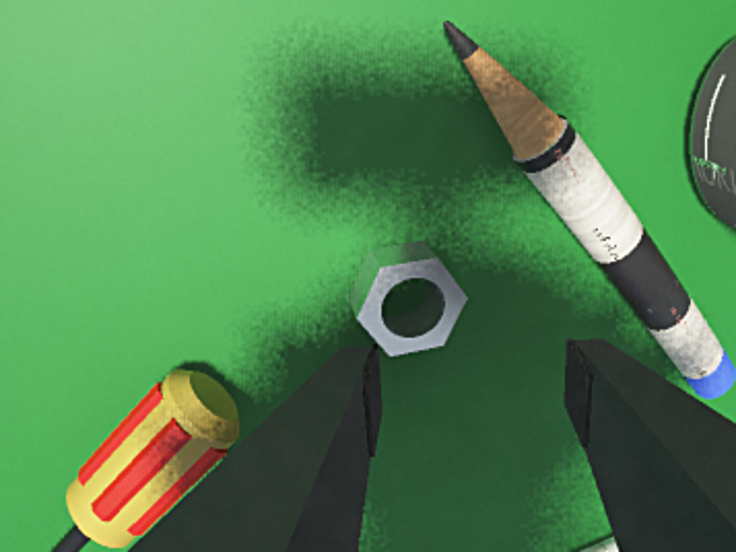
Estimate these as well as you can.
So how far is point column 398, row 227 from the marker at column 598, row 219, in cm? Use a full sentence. The distance separating point column 398, row 227 and the marker at column 598, row 219 is roughly 4.0cm.
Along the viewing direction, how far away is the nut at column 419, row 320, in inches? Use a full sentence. In this image, the depth of the nut at column 419, row 320 is roughly 5.0in.
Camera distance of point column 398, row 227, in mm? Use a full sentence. Along the camera's viewing axis, point column 398, row 227 is 123mm out.
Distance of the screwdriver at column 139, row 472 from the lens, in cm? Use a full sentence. The screwdriver at column 139, row 472 is at a depth of 11.0cm.
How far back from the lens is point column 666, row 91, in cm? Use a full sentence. The distance from the camera to point column 666, row 91 is 12.3cm.
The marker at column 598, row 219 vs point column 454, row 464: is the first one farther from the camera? no
